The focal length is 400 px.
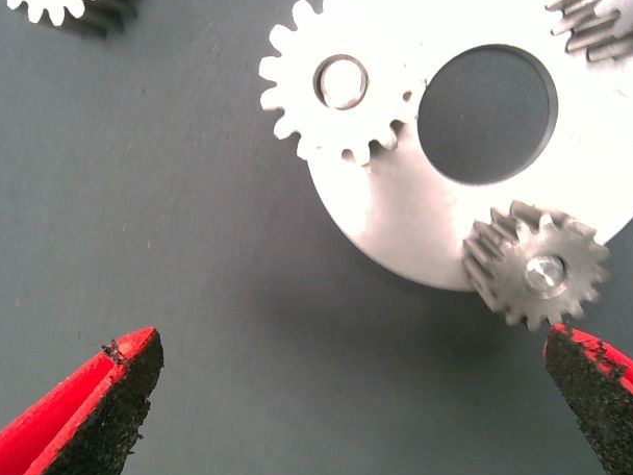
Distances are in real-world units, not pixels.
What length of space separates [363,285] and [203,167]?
0.283 ft

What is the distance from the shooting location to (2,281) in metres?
0.193

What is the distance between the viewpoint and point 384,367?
0.194 m

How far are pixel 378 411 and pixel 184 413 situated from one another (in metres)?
0.102

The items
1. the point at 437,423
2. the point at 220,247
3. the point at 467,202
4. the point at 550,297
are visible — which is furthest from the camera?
the point at 437,423

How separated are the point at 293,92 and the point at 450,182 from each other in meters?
0.072

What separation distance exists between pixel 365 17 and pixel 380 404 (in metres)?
0.173

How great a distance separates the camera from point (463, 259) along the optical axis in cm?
15.7

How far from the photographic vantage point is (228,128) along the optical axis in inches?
6.35

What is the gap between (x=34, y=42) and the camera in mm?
156

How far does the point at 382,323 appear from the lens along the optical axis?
18.6cm

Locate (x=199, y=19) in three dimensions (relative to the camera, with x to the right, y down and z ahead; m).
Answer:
(-0.044, -0.082, 0.149)

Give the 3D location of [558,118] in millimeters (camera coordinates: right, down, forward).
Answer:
(90, -44, 145)

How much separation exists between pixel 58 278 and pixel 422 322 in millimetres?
172

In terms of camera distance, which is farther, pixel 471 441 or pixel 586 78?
pixel 471 441

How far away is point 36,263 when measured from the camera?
188 mm

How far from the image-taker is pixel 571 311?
13.6cm

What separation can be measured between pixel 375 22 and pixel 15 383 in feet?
0.821

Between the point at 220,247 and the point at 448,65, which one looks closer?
the point at 448,65

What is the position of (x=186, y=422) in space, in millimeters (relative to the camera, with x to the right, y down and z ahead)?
(-70, 99, 215)

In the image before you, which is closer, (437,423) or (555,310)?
(555,310)

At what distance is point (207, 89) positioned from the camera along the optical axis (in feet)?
0.515

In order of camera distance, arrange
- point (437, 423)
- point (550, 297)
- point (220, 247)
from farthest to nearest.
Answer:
point (437, 423)
point (220, 247)
point (550, 297)
